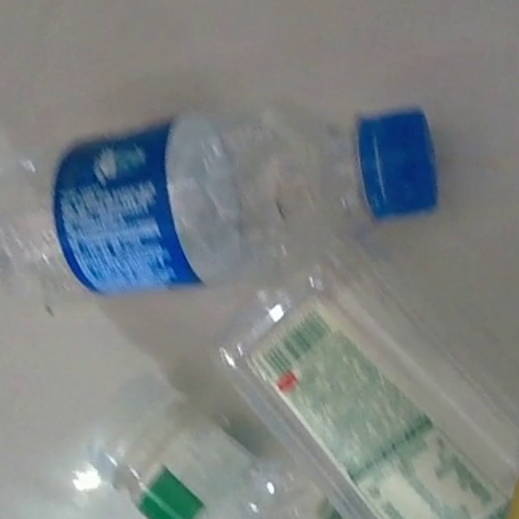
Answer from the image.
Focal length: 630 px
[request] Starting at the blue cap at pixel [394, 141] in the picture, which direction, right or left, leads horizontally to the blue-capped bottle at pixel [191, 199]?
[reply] left
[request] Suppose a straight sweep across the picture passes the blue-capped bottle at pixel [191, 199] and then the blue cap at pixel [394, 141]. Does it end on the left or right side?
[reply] right
